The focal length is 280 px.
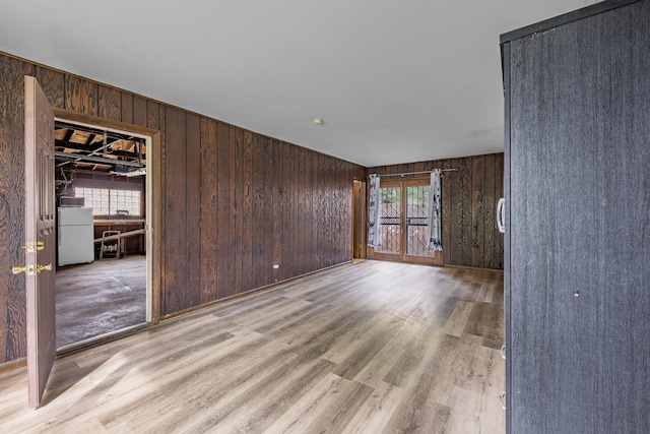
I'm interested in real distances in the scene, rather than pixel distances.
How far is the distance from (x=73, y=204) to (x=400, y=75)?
7717mm

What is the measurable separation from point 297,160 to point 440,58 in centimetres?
307

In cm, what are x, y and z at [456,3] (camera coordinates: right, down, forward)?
(72, -117, 155)

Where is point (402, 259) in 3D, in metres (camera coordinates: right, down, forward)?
(1.82, 1.00, 6.61)

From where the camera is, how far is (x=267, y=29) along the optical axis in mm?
1793

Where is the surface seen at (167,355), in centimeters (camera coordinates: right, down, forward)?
(-129, 112, 230)

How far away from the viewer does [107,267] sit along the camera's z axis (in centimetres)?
593

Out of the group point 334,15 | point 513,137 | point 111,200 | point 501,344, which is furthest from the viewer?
point 111,200

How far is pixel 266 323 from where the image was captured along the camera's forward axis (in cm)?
295

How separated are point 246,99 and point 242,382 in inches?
100

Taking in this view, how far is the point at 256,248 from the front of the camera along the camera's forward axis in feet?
13.5

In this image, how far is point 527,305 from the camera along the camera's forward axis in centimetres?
98

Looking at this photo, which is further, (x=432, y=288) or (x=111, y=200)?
(x=111, y=200)

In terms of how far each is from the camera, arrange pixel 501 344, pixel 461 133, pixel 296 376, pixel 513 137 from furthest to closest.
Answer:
pixel 461 133, pixel 501 344, pixel 296 376, pixel 513 137

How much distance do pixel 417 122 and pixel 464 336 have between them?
99.8 inches

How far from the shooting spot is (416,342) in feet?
8.36

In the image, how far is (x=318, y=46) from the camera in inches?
77.2

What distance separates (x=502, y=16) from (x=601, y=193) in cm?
137

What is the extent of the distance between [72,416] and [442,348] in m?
2.59

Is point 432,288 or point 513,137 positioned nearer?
point 513,137

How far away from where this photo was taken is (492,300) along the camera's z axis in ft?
12.2

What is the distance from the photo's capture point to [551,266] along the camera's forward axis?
937 millimetres

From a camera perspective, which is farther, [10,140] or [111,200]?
[111,200]
